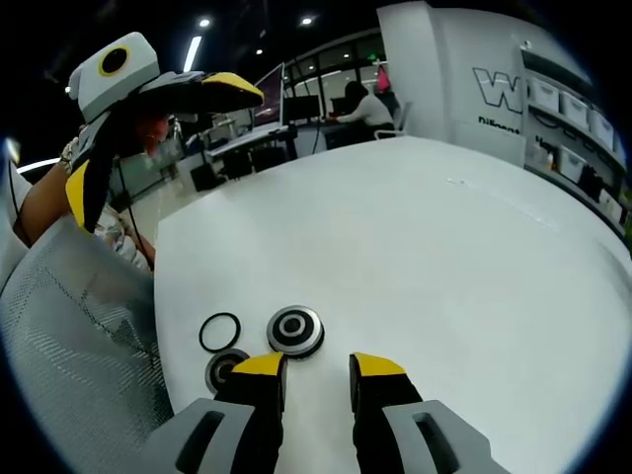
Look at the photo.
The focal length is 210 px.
Q: the spot at pixel 251,322 further than 100 mm from cam
A: Yep
Q: the spot at pixel 151,285 further than 140 mm from cam
A: Yep
Q: the spot at pixel 420,373 further than 80 mm from cam
A: Yep
Q: the spot at pixel 218,357 further than 71 mm from cam
A: Yep
